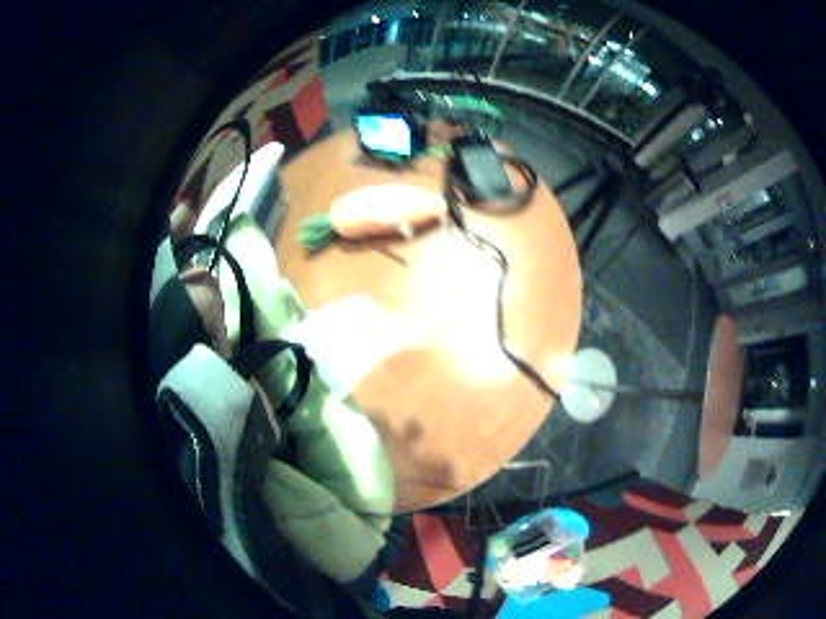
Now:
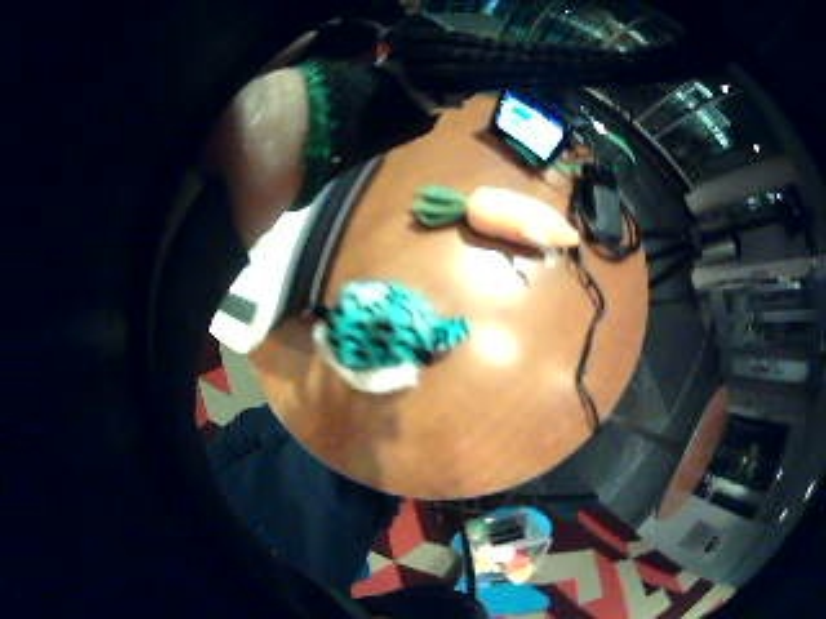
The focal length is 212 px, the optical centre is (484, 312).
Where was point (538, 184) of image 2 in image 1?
[408, 176]
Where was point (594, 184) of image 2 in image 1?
[462, 151]
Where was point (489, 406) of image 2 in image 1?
[401, 399]
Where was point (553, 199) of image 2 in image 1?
[428, 183]
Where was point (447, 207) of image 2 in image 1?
[324, 226]
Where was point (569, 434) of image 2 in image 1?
[516, 416]
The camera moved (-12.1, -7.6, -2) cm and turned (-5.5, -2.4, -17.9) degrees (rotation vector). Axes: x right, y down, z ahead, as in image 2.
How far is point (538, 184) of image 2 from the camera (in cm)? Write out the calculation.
Same point in image 1: (408, 176)
Lens distortion: too large to triangulate
Depth by eye ≈ 30.4 cm
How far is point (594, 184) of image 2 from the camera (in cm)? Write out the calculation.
Same point in image 1: (462, 151)
Lens distortion: too large to triangulate
Depth by eye ≈ 28.0 cm
